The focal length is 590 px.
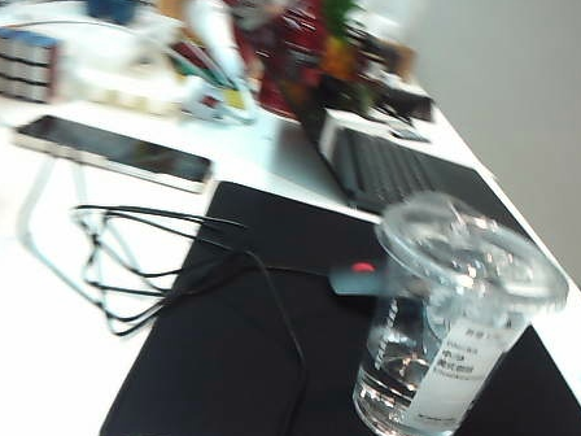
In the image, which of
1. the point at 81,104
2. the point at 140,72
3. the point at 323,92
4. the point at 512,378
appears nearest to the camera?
the point at 512,378

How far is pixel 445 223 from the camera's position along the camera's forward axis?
0.937 feet

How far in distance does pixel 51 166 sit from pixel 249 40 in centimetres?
44.7

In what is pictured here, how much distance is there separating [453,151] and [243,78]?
39.6 cm

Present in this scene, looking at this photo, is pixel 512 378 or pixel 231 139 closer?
pixel 512 378

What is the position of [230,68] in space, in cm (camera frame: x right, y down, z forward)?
(-8.0, -20.1, 81.4)

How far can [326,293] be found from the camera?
41.9cm

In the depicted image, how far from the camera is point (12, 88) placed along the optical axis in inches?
24.58

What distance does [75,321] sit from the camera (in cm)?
32.8

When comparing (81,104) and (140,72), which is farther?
(140,72)

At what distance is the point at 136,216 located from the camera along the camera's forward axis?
460 mm

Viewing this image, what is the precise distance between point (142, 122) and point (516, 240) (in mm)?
482

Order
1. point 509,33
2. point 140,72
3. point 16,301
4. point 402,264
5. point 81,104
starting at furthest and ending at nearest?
point 509,33 → point 140,72 → point 81,104 → point 16,301 → point 402,264

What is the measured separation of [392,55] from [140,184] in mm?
1006

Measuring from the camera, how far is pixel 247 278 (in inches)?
16.20

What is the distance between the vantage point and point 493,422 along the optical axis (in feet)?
1.08

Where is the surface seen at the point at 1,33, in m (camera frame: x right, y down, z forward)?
(-0.278, -0.178, 0.607)

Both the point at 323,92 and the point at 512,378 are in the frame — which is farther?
the point at 323,92

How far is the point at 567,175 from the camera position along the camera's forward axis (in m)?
2.56

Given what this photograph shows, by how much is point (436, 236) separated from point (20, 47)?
0.50 metres

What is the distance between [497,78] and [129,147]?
7.140 feet

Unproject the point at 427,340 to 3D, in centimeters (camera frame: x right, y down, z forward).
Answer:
(6.3, 5.7, 26.6)

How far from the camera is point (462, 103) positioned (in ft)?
8.09
